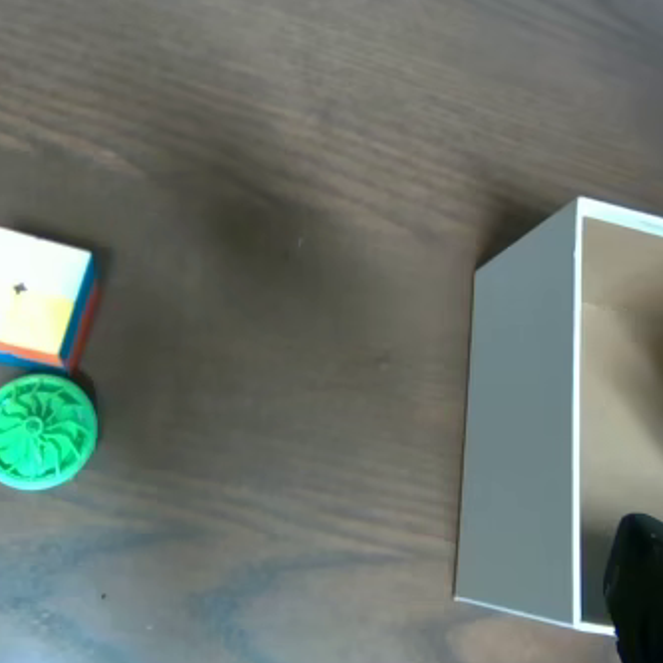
1. To centre the green disc in the next shot, should the wrist yaw right or left?
A. right B. left
B. left
2. If the photo is cropped starting at the lower edge, would the green disc be removed before the small colour cube at <26, 295>?
A. yes B. no
A. yes
3. If objects in the photo were listed from top to bottom, which of the green disc or the small colour cube at <26, 295> would come earlier?
A. the green disc B. the small colour cube
B. the small colour cube
4. Seen from the wrist camera, if the arm fetches the green disc and brings it back to the gripper's starting point, is the trip back a move to the left?
A. no B. yes
A. no
5. Sharing only one half of the picture, right or left, which half would mostly leave out the small colour cube at <26, 295>?
A. left B. right
B. right
